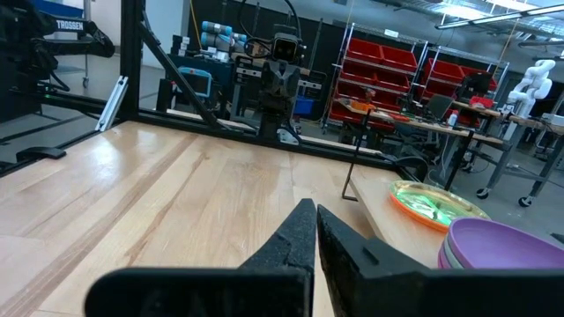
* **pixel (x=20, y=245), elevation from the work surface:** 0mm
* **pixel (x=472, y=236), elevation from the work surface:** 94mm
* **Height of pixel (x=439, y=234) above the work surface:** 46mm
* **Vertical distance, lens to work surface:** 234mm
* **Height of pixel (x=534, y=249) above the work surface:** 88mm
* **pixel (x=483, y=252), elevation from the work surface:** 85mm
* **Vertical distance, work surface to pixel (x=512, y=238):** 92mm
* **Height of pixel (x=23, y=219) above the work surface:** 0mm
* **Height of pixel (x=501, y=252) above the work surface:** 81mm
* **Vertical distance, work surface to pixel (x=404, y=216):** 45mm
